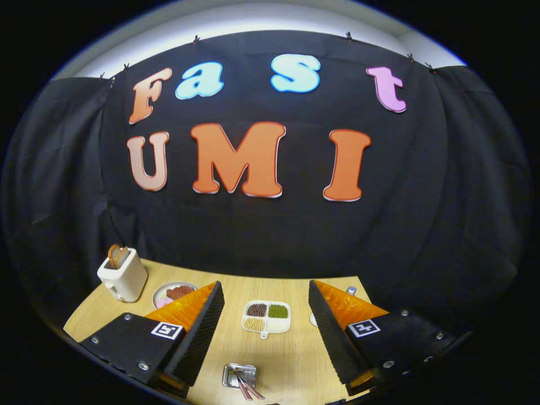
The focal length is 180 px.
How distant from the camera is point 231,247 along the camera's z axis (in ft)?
2.398

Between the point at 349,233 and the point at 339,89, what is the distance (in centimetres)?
58.6

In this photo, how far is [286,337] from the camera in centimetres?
38.8

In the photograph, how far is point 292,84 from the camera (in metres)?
0.483

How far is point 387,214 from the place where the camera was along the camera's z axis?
1.940 ft

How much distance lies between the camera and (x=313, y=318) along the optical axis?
45.3 centimetres

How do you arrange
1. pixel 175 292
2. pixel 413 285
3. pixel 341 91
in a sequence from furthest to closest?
pixel 413 285 → pixel 175 292 → pixel 341 91

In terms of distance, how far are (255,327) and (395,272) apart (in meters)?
0.688

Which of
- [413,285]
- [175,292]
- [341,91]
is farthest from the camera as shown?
[413,285]

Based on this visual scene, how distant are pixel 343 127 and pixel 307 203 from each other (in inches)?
12.47

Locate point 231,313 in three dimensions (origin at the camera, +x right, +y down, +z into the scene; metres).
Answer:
(-0.124, 0.409, 0.486)

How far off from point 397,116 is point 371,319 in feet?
2.304

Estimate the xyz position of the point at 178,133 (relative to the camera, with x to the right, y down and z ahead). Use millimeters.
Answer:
(-345, -307, 595)

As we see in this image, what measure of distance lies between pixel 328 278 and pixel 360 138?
0.654m

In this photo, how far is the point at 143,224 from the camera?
2.611 ft

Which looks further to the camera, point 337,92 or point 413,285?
point 413,285

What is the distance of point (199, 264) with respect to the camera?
804 millimetres

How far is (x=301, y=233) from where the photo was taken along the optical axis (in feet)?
2.159

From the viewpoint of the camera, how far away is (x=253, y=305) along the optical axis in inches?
20.49

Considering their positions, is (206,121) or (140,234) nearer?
(206,121)

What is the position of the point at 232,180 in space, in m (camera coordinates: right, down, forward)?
(-0.129, -0.087, 0.627)

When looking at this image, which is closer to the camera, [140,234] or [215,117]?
[215,117]

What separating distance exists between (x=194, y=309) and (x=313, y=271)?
0.714 m
